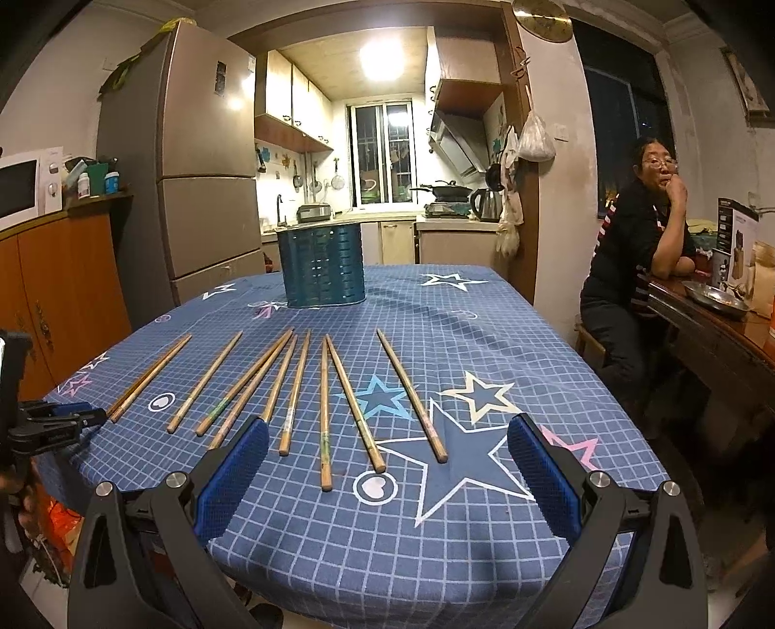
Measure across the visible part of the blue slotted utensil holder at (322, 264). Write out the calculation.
Physical span ≈ 14.5 cm
Edge pixels: (281, 269), (363, 262)
Span in pixels = √((363 − 281)² + (269 − 262)²) = 82 px
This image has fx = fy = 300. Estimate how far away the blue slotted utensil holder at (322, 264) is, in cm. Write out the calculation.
Depth = focal length × physical span / span in pixels = 300 × 14.5 / 82 = 53.0 cm
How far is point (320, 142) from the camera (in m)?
2.55
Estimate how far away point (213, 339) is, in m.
0.41
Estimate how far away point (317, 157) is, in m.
3.05
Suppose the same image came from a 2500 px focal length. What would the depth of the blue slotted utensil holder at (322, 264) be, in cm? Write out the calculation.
Depth = focal length × physical span / span in pixels = 2500 × 14.5 / 82 = 442.1 cm
